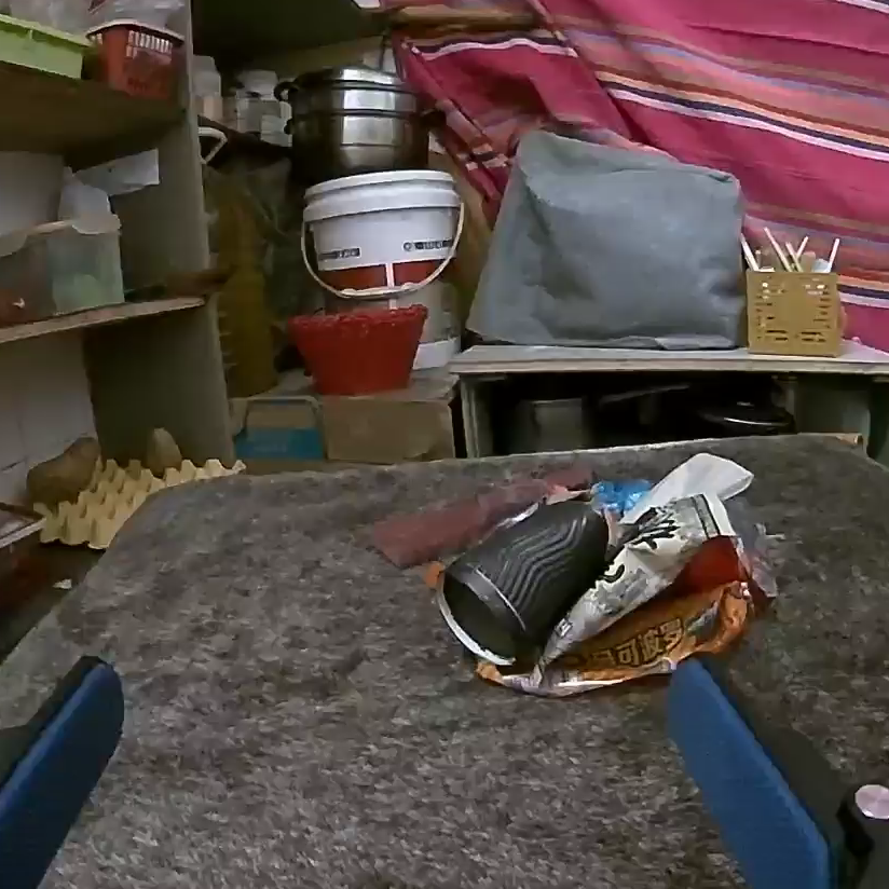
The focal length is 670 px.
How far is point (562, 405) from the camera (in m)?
1.093
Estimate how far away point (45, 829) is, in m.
0.076
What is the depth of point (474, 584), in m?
0.302
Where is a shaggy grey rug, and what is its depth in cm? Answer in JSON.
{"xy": [393, 869], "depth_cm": 21.3}
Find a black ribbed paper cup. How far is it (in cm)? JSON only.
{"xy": [528, 583], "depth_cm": 29.9}
